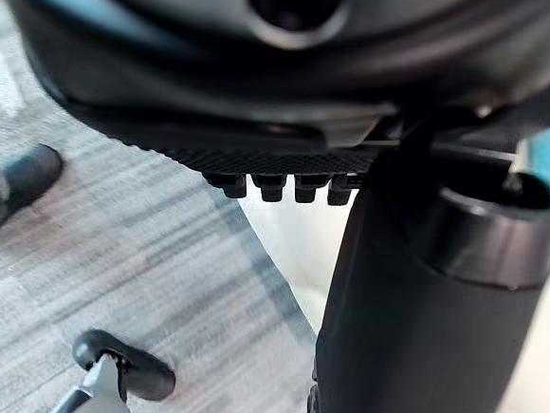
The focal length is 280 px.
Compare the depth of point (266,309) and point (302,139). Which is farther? point (266,309)
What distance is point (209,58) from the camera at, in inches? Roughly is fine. 2 in
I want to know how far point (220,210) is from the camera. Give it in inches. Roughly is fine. 24 in
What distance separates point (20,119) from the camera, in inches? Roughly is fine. 20 in
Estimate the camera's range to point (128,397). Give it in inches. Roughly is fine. 21 in
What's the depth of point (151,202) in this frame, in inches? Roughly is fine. 22 in
